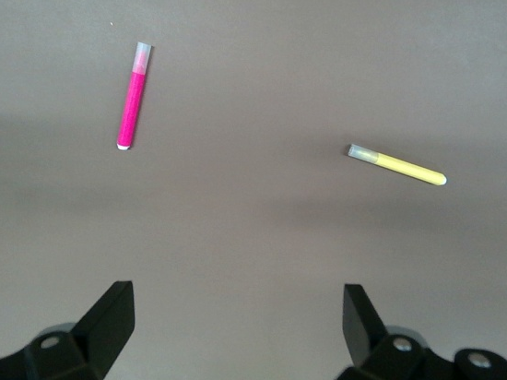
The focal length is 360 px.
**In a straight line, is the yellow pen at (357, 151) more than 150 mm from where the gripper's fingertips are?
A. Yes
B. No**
A.

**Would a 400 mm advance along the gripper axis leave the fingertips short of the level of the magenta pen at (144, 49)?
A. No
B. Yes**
A.

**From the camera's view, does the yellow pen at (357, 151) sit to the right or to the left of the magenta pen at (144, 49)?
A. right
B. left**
A.

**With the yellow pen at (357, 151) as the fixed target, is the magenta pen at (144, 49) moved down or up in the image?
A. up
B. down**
B.

